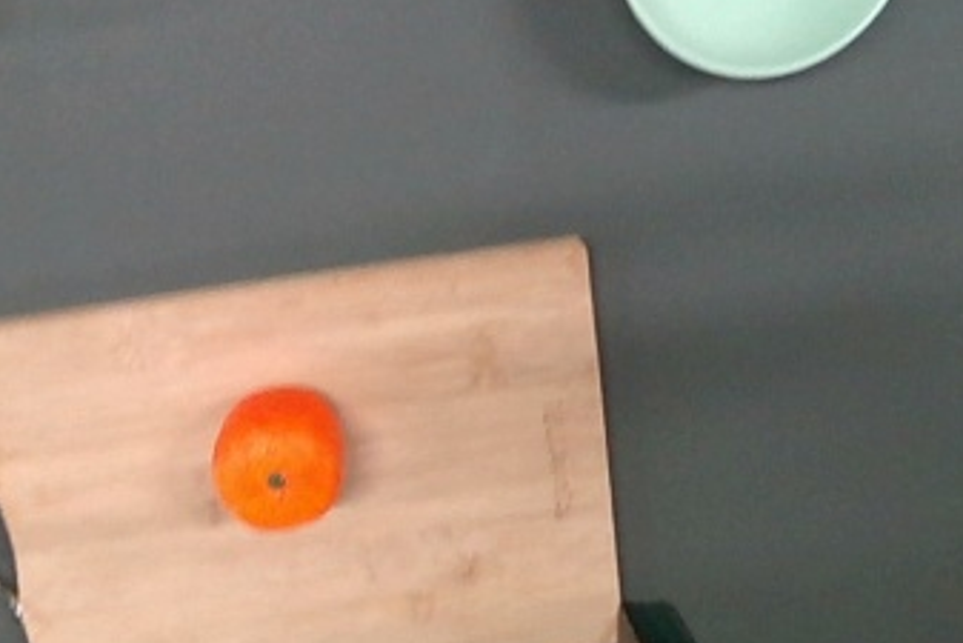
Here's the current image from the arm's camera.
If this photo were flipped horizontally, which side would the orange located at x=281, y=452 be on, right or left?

right

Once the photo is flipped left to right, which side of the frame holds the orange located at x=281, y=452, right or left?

right

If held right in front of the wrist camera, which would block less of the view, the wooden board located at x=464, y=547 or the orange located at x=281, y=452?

the orange

